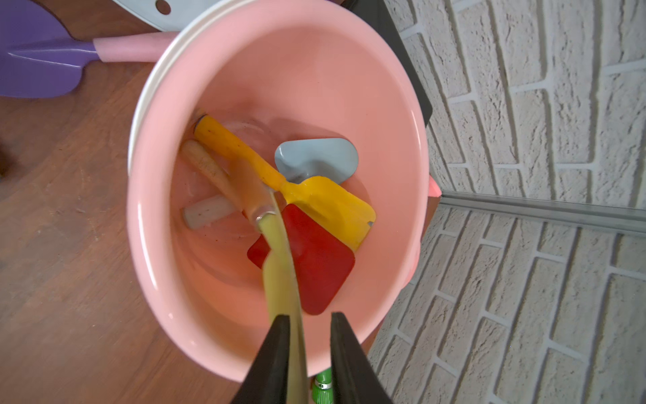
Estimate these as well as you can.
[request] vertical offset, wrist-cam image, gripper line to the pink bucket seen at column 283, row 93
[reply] Up by 7.5 centimeters.
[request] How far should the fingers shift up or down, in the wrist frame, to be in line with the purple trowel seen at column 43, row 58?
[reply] Up by 10.1 centimeters.
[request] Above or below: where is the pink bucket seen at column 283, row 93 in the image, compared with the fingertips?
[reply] Above.
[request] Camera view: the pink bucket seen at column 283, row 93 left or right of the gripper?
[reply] Left.
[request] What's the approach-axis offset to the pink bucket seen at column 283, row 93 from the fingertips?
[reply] 16.4 centimeters.
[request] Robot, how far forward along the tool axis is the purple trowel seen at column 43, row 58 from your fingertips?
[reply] 14.9 centimeters.
